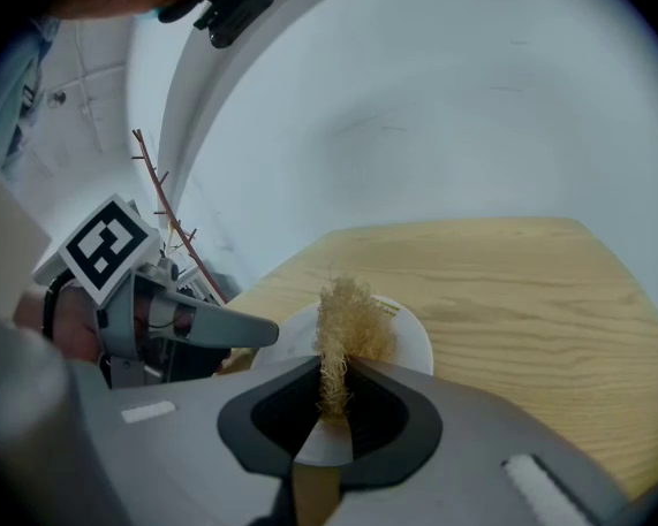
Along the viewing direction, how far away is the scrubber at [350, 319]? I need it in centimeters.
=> 11 cm
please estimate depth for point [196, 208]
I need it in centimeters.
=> 105 cm
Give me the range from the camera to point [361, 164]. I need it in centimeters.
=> 36 cm
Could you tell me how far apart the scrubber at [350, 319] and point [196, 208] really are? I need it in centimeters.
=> 140 cm
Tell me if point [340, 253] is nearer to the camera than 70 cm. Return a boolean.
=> true
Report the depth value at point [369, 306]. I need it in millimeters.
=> 112 mm
